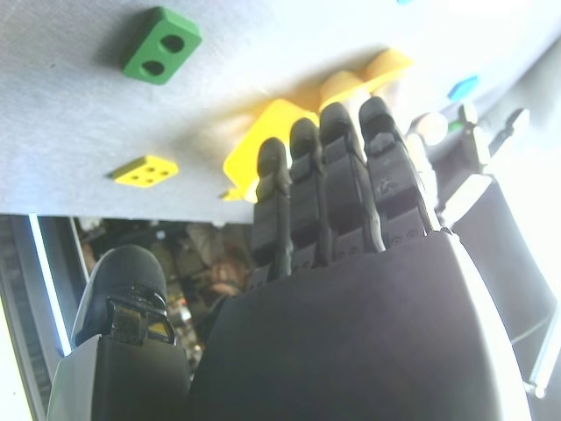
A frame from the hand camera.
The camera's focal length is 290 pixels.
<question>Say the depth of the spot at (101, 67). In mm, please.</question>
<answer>157</answer>
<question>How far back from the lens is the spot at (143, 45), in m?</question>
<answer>0.145</answer>
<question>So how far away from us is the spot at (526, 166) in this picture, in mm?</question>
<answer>557</answer>
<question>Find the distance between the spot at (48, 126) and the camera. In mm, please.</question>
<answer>180</answer>
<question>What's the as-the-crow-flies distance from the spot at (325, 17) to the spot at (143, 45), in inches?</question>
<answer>4.4</answer>
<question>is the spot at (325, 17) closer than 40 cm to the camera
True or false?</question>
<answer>True</answer>
